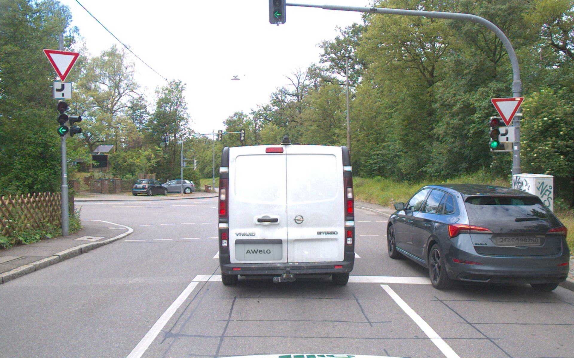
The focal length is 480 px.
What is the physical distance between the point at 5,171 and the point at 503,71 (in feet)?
66.1

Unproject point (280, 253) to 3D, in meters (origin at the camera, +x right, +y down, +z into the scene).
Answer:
(-0.14, 0.92, 6.03)

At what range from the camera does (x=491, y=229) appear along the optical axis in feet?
20.0

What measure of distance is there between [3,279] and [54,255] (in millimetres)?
1991

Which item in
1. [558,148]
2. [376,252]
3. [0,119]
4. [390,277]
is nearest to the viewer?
[390,277]

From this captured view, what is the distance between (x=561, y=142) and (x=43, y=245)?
51.1 ft

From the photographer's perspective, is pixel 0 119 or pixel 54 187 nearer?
pixel 0 119

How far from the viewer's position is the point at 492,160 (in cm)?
2246

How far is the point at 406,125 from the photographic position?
98.8 ft

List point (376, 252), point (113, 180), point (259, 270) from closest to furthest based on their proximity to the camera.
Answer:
1. point (259, 270)
2. point (376, 252)
3. point (113, 180)

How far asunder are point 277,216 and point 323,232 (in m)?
0.62

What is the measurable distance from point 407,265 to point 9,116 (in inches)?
411

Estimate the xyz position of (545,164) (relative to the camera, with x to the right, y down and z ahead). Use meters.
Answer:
(8.52, -0.36, 16.20)

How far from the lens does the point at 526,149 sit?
16795 millimetres

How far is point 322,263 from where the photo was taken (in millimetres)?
6088

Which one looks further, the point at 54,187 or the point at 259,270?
the point at 54,187

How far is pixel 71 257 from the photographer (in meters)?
9.64

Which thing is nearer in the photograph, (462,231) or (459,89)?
(462,231)

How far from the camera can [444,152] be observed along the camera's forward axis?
25380 millimetres

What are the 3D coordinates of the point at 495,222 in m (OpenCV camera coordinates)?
(2.58, 0.56, 6.12)

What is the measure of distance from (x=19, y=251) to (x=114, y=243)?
100 inches

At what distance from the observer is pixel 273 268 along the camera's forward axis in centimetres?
599

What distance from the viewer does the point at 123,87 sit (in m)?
62.0
